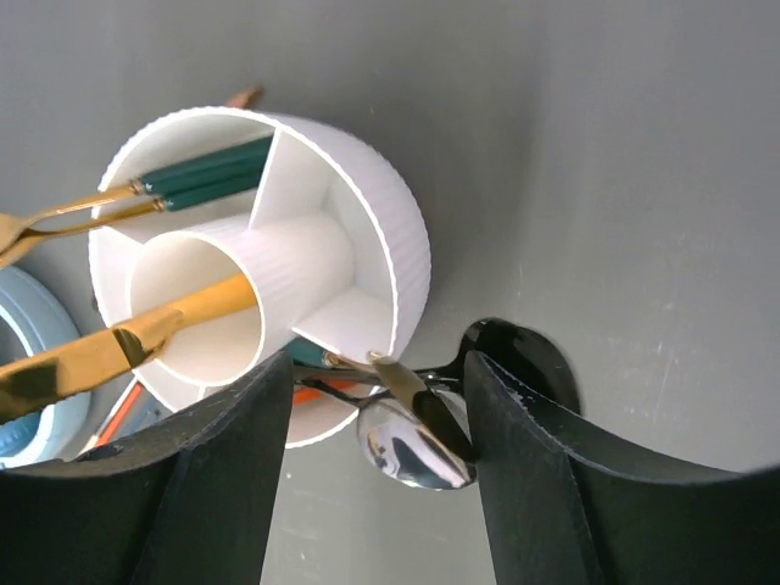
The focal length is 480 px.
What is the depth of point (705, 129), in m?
0.21
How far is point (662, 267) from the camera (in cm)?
23.3
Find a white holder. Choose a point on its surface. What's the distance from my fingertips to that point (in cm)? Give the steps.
Where the fingertips would meet: pixel (377, 361), depth ≈ 14.9 cm
White holder: pixel (329, 238), depth ≈ 24.2 cm
Ahead = object depth − fingertip depth = 24.2 − 14.9 = 9.3 cm
Right of the fingertips ≈ -2.7 cm
Down from the fingertips ≈ -5.0 cm
Total distance = √(ahead² + right² + down²) = √(9.3² + (-2.7)² + (-5.0)²) = 10.9 cm
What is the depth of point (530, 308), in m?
0.26
